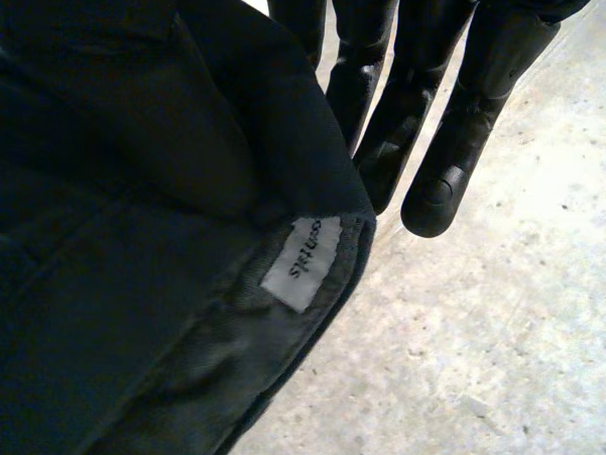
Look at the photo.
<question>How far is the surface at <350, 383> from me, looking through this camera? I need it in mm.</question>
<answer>about 671 millimeters</answer>
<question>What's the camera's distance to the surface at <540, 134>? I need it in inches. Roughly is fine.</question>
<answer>about 31 inches</answer>
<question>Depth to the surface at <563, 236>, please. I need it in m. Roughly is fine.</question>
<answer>about 0.70 meters</answer>
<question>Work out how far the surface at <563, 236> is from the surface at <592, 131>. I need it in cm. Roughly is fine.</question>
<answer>about 24 centimeters</answer>
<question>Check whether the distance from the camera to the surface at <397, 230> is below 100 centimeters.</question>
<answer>yes</answer>
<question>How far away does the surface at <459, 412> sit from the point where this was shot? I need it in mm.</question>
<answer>about 624 millimeters</answer>
